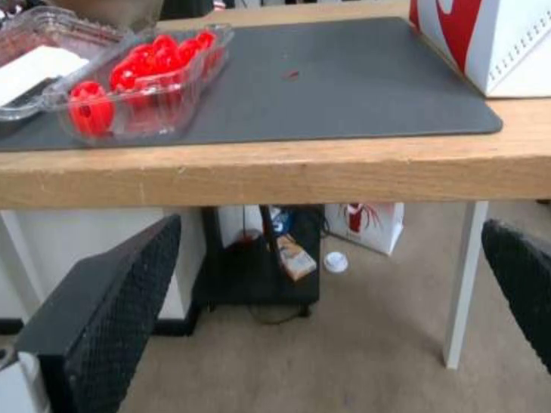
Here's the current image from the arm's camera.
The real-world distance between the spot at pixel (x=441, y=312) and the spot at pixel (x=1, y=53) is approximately 120.4 cm.
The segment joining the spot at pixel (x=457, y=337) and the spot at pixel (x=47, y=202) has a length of 102.5 cm.
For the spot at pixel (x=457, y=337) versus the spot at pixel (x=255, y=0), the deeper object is the spot at pixel (x=255, y=0).
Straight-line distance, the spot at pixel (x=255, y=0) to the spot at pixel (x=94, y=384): 186.0 cm.
